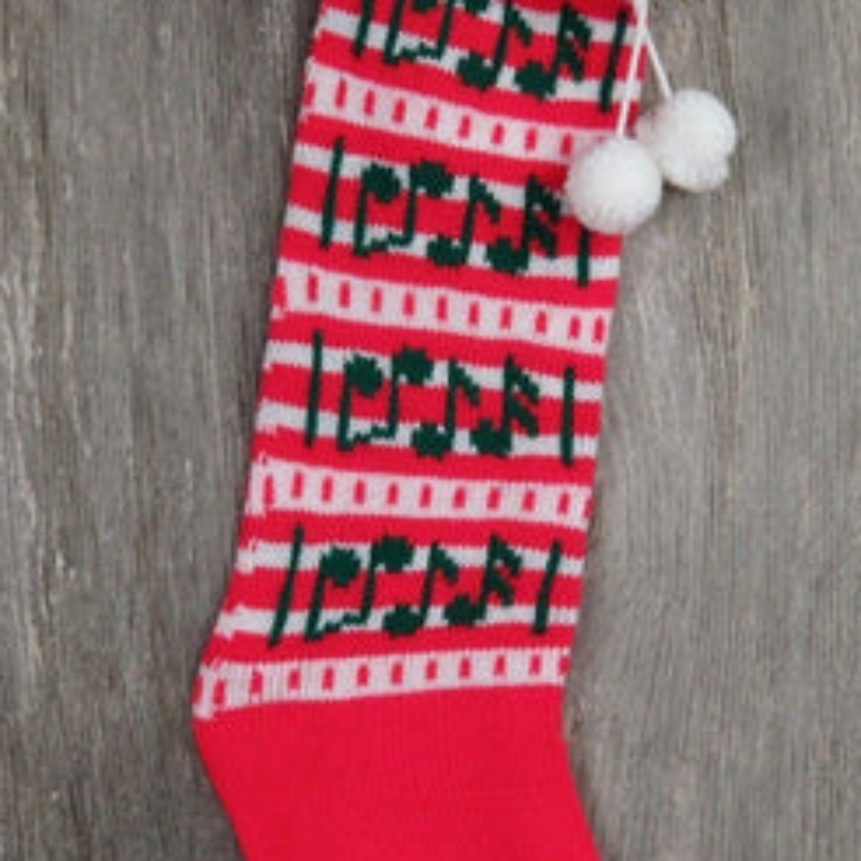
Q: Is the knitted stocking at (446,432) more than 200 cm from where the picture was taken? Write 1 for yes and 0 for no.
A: 0
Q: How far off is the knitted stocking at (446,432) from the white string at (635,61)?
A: 13.8 cm
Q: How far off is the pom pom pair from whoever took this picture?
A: 92.3 cm
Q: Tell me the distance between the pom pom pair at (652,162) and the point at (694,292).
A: 5.7 cm
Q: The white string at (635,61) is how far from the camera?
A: 93.8 cm
